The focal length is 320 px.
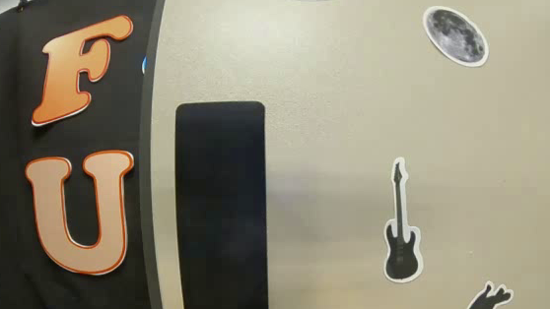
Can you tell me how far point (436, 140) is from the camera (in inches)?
5.83

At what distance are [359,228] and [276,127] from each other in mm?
64

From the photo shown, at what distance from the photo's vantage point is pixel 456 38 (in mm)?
163

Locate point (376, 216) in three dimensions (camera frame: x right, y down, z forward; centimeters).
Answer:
(4.7, 3.2, 13.8)

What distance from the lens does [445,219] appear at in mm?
140

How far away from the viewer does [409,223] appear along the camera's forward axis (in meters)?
0.139

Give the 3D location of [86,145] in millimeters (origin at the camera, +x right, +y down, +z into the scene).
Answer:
(-345, -34, 511)

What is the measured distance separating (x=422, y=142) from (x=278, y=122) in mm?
72

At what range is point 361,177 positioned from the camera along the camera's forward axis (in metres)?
0.141

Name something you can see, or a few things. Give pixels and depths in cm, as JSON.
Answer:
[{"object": "cabinet door", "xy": [388, 173], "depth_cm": 14.2}]

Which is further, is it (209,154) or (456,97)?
(456,97)

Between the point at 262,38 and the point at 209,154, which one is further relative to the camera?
the point at 262,38

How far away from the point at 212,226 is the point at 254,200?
0.018 meters

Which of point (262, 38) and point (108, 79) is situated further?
point (108, 79)

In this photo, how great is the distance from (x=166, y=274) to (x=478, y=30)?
0.811ft

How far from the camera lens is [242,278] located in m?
0.099

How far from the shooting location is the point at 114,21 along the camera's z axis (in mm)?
601

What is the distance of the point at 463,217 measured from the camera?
141 mm
